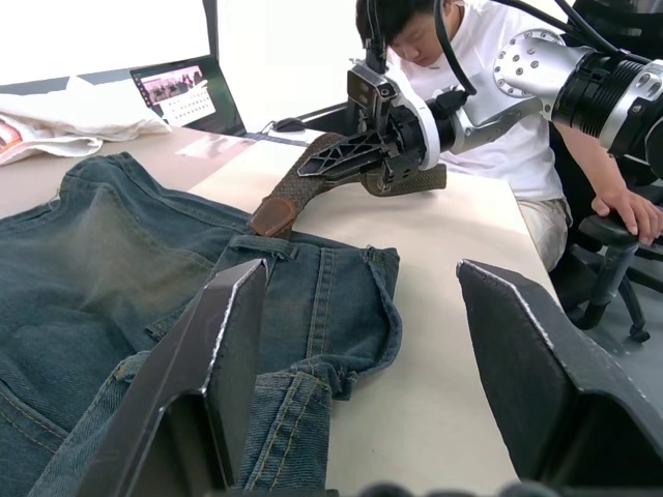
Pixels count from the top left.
**Note to self: check how much farther pixel (x=579, y=218) is from the camera than pixel (x=320, y=309). Measure in cm. Leave out the unit.**
81.4

**How far back is pixel (x=52, y=280) relative to pixel (x=52, y=462), as seen by the camera (cm)? Leave out the unit.**
11.6

**Would you say pixel (x=271, y=357) or pixel (x=386, y=94) is farther from the camera?**
pixel (x=386, y=94)

**How far is pixel (x=633, y=132) located from pixel (x=320, y=309) (cm)? Leave out the unit.**
24.4

